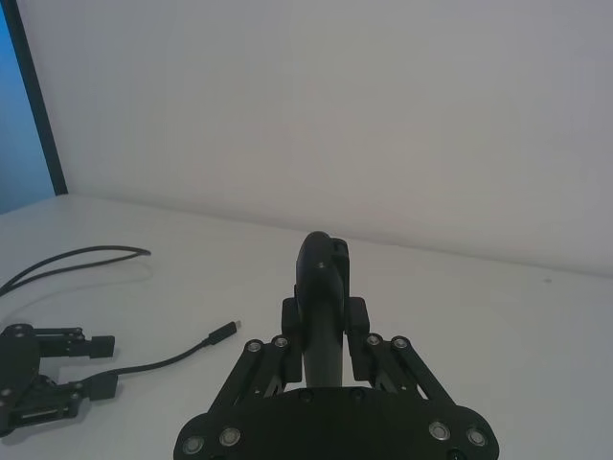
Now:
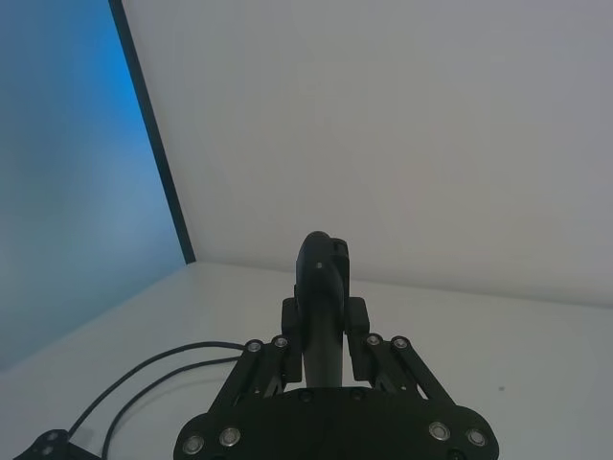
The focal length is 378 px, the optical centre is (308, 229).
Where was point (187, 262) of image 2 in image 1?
[57, 192]
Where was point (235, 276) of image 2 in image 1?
[110, 208]
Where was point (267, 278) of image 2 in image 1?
[145, 211]
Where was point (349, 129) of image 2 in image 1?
[237, 65]
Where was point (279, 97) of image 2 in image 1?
[168, 19]
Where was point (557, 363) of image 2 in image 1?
[390, 288]
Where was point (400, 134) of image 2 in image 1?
[285, 77]
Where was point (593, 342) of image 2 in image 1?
[421, 274]
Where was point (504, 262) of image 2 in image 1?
[366, 208]
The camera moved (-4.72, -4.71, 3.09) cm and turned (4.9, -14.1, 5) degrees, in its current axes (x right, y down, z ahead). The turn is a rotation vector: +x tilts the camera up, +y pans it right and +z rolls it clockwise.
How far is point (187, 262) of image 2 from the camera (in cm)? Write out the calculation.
Match in image 1: (57, 192)
Lens distortion: small
Corrected for the turn = (57, 192) rotated by (-4.9, 14.1, -5) degrees = (174, 243)
Parallax in y = 243 - 262 = -19 px
Pixels from centre = 243 - 229 = 14 px
Depth = (focal length × move down - pixels from centre × move ahead) / parallax = (378 × (-4.71) - 14 × 3.09) / (-19) = (-1780.38 - 43.26) / (-19) = -1823.64 / (-19) = 96.0 cm
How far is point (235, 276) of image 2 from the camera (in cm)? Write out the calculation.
Match in image 1: (110, 208)
Lens distortion: small
Corrected for the turn = (110, 208) rotated by (-4.9, 14.1, -5) degrees = (217, 253)
Parallax in y = 253 - 276 = -23 px
Pixels from centre = 253 - 229 = 24 px
Depth = (focal length × move down - pixels from centre × move ahead) / parallax = (378 × (-4.71) - 24 × 3.09) / (-23) = (-1780.38 - 74.16) / (-23) = -1854.54 / (-23) = 80.6 cm
